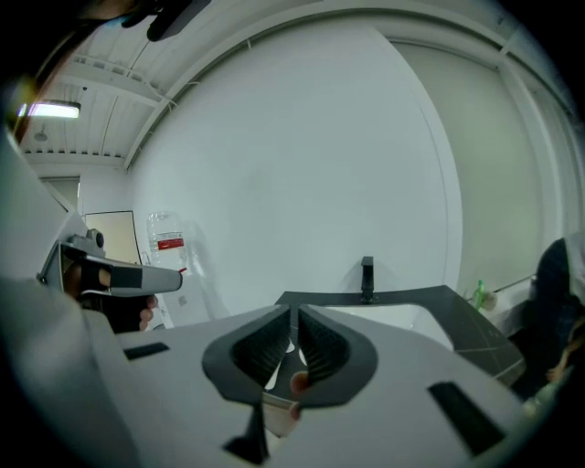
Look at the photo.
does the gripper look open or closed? closed, or very nearly
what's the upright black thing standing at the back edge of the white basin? it's a black faucet.
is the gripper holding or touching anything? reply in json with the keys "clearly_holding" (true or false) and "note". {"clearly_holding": false, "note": "no object is clearly held, though part of a hand shows just behind the jaws"}
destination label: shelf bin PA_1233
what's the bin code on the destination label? PA_1233
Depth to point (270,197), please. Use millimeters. In this image, the depth of point (270,197) is roughly 647 mm.
